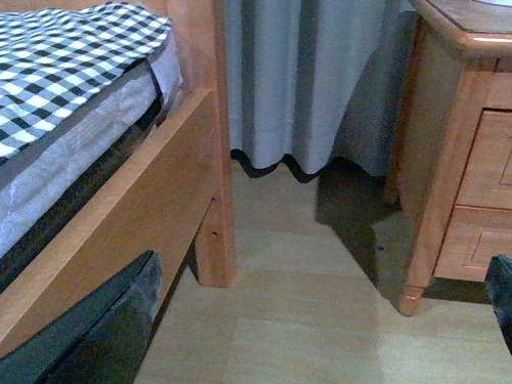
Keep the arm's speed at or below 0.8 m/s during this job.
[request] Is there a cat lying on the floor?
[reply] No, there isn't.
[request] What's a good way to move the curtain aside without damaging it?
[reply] Gently pinch a fold of the fabric and slide it sideways rather than pulling down.
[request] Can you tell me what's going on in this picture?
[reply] It shows part of a bedroom, with a wooden bed under a black-and-white checked cover, a grey-blue curtain, a wooden cabinet with drawers, and dark gripper fingers in the foreground.
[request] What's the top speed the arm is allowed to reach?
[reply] 0.8 m/s
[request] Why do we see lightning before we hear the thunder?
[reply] Light travels through air much faster than sound does.
[request] Does reaching the checked mattress @ [29, 65] mean moving the hand left or right?
[reply] left
